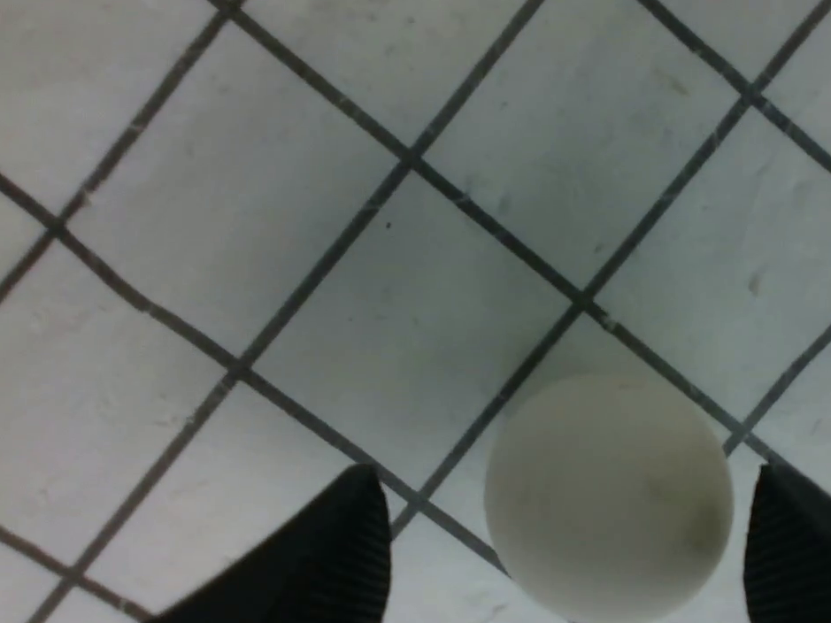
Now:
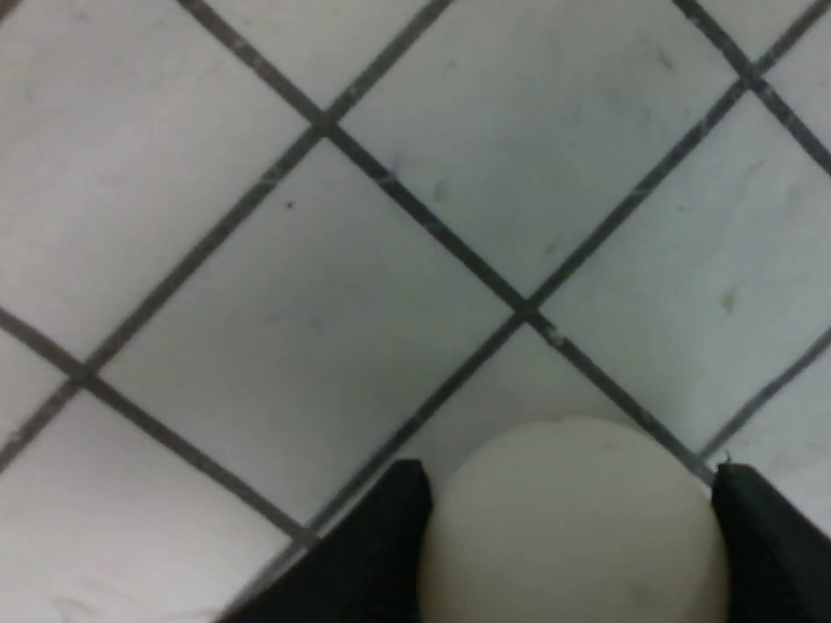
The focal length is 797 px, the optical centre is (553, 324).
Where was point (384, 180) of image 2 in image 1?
[460, 200]
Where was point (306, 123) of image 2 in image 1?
[397, 159]
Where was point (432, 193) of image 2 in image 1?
[499, 209]
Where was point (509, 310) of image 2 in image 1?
[568, 301]
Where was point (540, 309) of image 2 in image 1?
[594, 299]
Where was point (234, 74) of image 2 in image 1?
[345, 128]
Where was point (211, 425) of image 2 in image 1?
[332, 406]
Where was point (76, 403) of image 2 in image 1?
[235, 392]
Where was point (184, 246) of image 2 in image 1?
[310, 262]
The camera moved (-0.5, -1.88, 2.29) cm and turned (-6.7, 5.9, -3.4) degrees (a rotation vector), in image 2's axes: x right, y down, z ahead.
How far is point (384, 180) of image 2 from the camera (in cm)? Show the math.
In image 1: (460, 200)
Lens distortion: small
Corrected for the turn = (460, 200) rotated by (6.7, -5.9, 3.4) degrees = (383, 91)
Parallax in y = 91 - 180 = -89 px
Pixels from centre = 91 - 324 = -233 px
Depth = (focal length * move down - pixels from centre * move ahead) / parallax = (797 * (-1.88) - (-233) * 2.29) / (-89) = (-1498.36 - (-533.57)) / (-89) = -964.79 / (-89) = 10.8 cm
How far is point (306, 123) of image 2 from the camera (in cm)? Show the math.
In image 1: (397, 159)
Lens distortion: small
Corrected for the turn = (397, 159) rotated by (6.7, -5.9, 3.4) degrees = (317, 41)
Parallax in y = 41 - 123 = -82 px
Pixels from centre = 41 - 324 = -283 px
Depth = (focal length * move down - pixels from centre * move ahead) / parallax = (797 * (-1.88) - (-283) * 2.29) / (-82) = (-1498.36 - (-648.07)) / (-82) = -850.29 / (-82) = 10.4 cm
